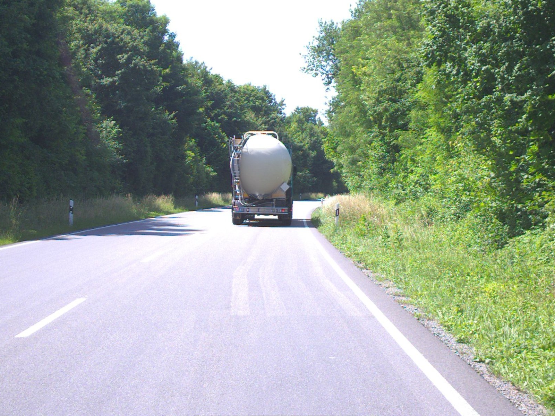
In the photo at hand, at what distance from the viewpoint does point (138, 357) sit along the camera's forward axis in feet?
34.7

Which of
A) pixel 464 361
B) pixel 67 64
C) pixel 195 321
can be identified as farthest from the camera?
pixel 67 64

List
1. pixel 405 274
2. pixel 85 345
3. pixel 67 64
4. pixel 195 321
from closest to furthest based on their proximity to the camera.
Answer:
pixel 85 345 → pixel 195 321 → pixel 405 274 → pixel 67 64

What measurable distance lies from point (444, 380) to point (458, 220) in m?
24.5

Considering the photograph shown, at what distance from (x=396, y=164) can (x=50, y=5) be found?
2250cm

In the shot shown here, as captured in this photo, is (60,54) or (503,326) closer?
(503,326)

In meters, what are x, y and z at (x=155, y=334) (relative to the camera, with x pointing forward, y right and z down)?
(12.31, -1.26, 1.30)

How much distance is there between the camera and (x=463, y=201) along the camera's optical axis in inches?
1483

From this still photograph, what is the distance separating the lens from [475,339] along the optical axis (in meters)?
12.4

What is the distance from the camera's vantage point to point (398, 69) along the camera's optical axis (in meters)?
61.6

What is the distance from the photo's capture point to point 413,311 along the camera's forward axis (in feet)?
50.7

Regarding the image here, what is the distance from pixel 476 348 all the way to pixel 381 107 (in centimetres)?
5014

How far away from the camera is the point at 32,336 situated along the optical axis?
39.4 ft

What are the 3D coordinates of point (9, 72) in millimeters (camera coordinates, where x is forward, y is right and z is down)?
(44855, -10147, -5087)

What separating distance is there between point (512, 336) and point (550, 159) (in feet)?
49.3

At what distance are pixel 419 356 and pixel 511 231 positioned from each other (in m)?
16.8

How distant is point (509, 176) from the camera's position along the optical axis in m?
29.5

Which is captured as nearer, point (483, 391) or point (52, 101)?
point (483, 391)

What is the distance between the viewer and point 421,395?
8.78m

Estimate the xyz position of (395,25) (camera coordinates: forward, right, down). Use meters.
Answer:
(66.50, 6.58, -10.17)

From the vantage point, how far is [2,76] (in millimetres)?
45304

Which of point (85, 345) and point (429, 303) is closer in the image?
point (85, 345)

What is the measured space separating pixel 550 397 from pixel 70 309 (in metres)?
7.45
